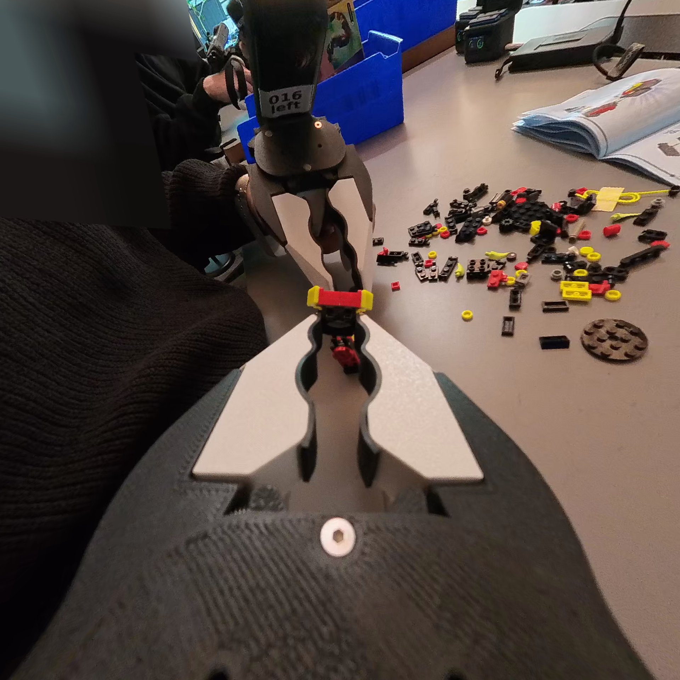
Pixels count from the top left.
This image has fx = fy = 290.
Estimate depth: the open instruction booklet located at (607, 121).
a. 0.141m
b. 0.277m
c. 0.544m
b.
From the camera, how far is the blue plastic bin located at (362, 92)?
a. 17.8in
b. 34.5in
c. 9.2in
a.
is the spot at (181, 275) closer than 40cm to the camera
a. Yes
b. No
a.
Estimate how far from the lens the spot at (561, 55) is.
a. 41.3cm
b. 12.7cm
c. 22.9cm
a.
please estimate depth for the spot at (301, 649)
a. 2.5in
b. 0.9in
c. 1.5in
c.
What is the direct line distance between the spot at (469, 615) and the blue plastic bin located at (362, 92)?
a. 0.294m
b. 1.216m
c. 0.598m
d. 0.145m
c.
